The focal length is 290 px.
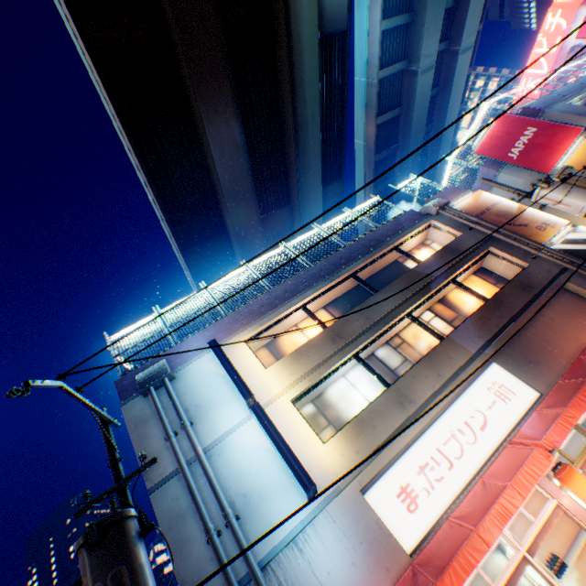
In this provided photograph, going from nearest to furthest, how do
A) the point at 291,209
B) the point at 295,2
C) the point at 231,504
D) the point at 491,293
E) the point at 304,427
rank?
the point at 231,504, the point at 304,427, the point at 491,293, the point at 295,2, the point at 291,209

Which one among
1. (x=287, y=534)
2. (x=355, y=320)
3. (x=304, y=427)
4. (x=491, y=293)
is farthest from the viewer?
(x=491, y=293)

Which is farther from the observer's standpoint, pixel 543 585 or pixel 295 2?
pixel 295 2

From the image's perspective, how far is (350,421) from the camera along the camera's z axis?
8555 mm

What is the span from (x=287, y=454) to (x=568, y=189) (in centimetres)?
1220

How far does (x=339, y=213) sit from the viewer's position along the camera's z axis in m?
33.1

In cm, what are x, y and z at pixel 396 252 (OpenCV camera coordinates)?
(518, -203, 1461)

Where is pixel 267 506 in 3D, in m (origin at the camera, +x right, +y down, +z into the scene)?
(-0.63, 5.35, 7.33)

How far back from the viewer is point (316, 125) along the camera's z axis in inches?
900

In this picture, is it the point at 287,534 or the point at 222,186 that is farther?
the point at 222,186

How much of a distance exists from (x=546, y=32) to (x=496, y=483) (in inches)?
2865

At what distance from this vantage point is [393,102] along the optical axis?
27.0 m

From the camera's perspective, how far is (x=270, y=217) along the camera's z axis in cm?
2673

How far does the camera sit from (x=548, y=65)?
163ft

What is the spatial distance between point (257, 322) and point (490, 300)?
29.2ft

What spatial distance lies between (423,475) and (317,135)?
23.5 metres

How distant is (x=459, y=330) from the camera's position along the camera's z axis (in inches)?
408

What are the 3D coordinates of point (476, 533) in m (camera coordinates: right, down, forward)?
(3.72, 4.86, 5.93)

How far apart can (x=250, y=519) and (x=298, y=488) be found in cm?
135

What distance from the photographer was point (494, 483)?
6.73 metres

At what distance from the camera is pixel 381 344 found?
1141cm

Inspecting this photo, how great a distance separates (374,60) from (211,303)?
2418cm

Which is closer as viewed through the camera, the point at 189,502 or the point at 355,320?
the point at 189,502
